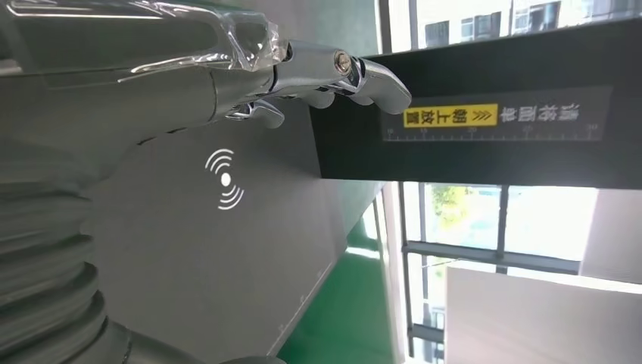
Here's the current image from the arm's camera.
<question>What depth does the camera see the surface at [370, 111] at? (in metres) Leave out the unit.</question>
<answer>0.377</answer>
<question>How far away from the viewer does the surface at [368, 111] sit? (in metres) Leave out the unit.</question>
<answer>0.379</answer>
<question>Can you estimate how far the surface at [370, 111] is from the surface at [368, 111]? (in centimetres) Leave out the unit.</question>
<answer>0.3</answer>
